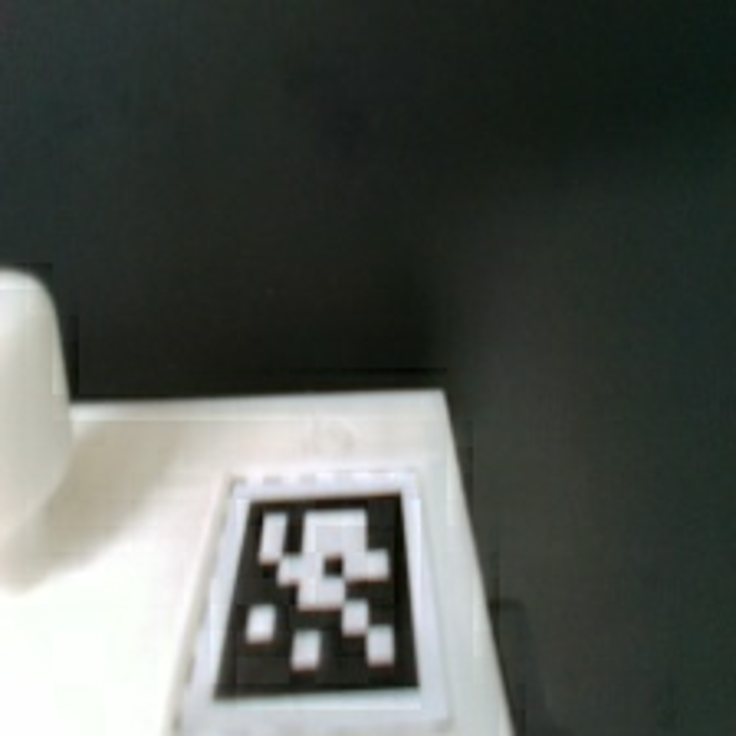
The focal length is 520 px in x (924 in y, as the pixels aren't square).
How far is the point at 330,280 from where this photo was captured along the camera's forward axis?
0.308ft

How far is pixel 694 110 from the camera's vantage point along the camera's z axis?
0.299ft

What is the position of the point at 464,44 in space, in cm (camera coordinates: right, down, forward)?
(1.5, -3.0, 8.6)

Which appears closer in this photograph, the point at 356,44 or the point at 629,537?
the point at 356,44

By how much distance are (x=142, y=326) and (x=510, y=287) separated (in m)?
0.067

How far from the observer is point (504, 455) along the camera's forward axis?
104 millimetres

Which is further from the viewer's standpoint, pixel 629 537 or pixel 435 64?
pixel 629 537

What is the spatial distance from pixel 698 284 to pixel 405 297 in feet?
0.182

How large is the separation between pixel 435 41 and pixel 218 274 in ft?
0.143

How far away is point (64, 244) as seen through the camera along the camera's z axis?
0.089 meters

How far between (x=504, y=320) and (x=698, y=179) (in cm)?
3.7

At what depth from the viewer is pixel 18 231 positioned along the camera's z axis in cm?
8.8

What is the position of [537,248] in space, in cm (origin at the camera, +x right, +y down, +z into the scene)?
(3.0, -1.2, 9.5)

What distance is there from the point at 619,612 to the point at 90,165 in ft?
0.378

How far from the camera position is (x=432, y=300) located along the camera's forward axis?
0.096 meters

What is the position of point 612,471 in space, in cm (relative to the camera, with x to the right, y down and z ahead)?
(4.9, 1.3, 10.6)

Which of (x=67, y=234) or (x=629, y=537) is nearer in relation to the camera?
(x=67, y=234)

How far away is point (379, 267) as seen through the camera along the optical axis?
0.308 ft

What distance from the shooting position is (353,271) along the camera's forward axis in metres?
0.094

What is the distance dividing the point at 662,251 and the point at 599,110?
20 mm

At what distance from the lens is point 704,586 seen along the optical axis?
11.4cm
